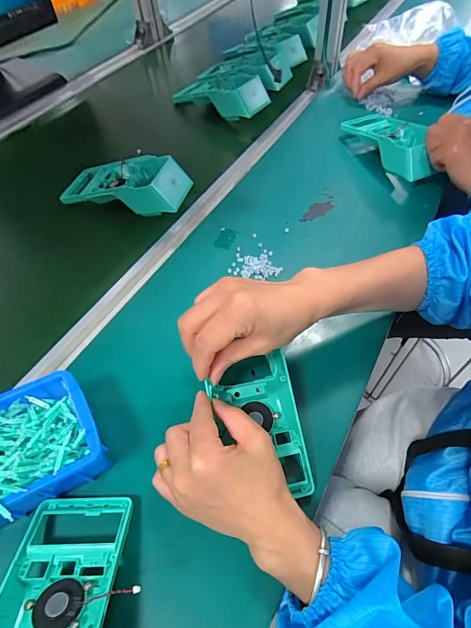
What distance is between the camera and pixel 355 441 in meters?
0.463

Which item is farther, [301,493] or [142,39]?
[142,39]

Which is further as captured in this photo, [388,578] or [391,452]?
[391,452]

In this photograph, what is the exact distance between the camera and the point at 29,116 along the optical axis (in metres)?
0.760

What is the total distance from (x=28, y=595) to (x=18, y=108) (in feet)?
2.701

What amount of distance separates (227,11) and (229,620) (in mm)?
1437

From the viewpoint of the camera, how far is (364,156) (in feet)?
2.097

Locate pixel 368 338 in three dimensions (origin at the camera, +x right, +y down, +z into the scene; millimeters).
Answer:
(165, 36, 400)

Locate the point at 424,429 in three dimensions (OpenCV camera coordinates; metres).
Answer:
(0.263, 0.162, 0.424)

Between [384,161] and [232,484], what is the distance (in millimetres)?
571

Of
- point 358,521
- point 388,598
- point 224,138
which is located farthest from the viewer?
point 224,138

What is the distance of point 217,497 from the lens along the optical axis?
0.785ft

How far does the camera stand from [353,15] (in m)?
1.066

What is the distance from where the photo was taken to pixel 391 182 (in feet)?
1.926

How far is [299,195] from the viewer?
1.857ft

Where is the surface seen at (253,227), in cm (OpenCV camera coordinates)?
(3.3, -11.2, 51.7)

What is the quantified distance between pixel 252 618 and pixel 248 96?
0.759 metres

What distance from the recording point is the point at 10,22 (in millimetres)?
782

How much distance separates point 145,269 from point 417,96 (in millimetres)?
687

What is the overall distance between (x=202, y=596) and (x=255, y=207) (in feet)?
1.580

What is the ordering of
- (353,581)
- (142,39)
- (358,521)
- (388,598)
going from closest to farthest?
(388,598) < (353,581) < (358,521) < (142,39)

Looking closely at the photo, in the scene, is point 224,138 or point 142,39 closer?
point 224,138

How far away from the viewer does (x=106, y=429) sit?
340 mm
